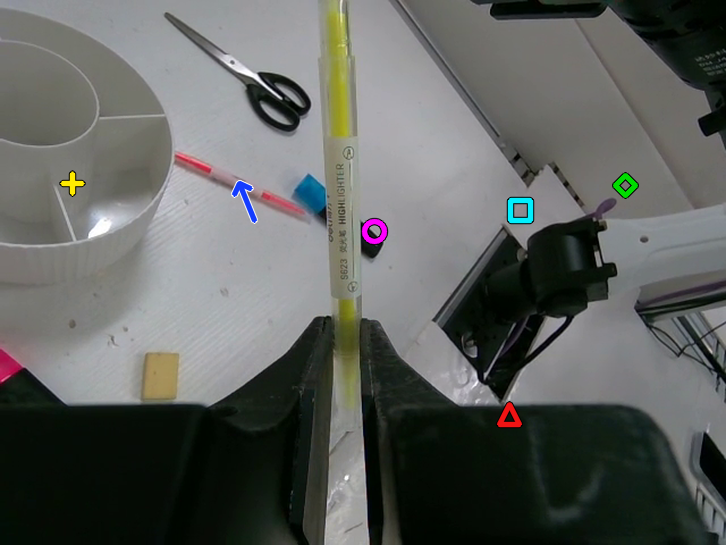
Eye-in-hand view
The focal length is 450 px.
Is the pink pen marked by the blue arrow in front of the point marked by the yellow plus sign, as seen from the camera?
No
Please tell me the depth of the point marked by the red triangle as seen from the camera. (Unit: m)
0.034 m.
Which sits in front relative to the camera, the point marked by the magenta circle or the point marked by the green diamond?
It looks like the point marked by the magenta circle is nearer.
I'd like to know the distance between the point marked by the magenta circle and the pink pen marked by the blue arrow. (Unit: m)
About 0.150 m.
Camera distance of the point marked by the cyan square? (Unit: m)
Looks like 0.636 m.
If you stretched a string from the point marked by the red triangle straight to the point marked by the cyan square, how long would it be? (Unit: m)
I get 0.647 m.
